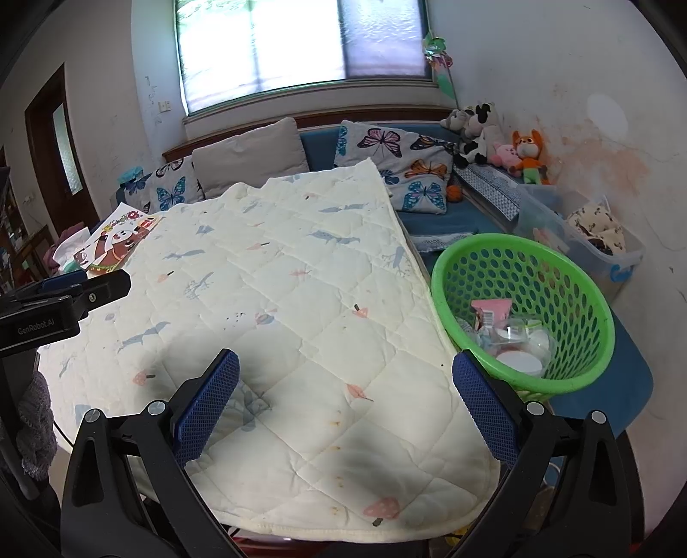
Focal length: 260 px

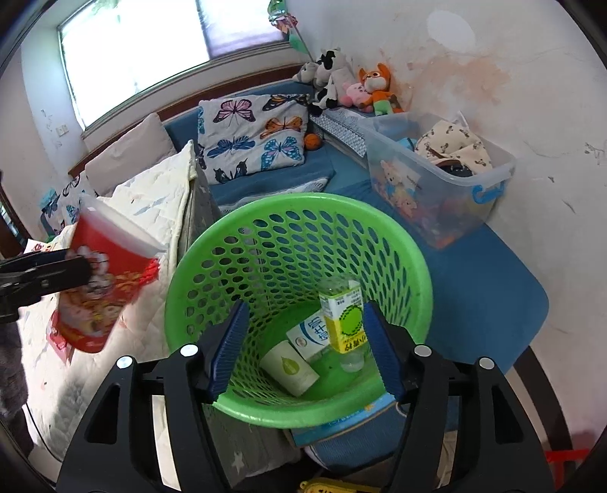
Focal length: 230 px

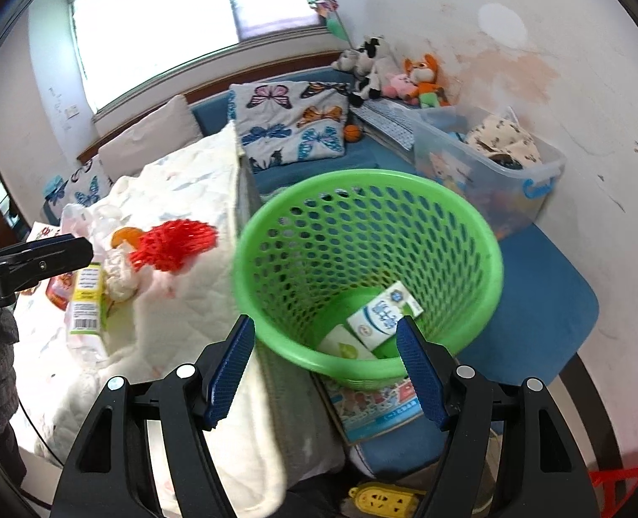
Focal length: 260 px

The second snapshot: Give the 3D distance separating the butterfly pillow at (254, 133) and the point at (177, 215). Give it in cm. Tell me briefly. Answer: It's about 86 cm.
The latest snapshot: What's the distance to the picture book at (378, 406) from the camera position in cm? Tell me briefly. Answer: 34 cm.
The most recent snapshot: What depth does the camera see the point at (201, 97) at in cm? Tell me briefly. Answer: Close to 121 cm.
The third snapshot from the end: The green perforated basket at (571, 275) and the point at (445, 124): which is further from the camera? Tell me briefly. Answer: The point at (445, 124) lies farther out.
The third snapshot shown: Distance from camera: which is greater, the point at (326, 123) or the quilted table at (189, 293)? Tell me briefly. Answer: My answer is the point at (326, 123).
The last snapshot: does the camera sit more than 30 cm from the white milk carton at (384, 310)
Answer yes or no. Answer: yes
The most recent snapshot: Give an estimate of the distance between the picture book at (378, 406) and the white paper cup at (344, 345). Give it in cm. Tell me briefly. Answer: About 11 cm, straight-line.
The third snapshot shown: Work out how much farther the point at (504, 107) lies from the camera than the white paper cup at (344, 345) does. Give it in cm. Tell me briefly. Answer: Just about 19 cm.
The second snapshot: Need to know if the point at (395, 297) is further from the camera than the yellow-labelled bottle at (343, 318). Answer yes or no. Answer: no
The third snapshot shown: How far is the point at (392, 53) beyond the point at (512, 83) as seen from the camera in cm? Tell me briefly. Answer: Around 45 cm, I think.
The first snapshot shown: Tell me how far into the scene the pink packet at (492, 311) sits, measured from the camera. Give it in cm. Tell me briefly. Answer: 40 cm, roughly.
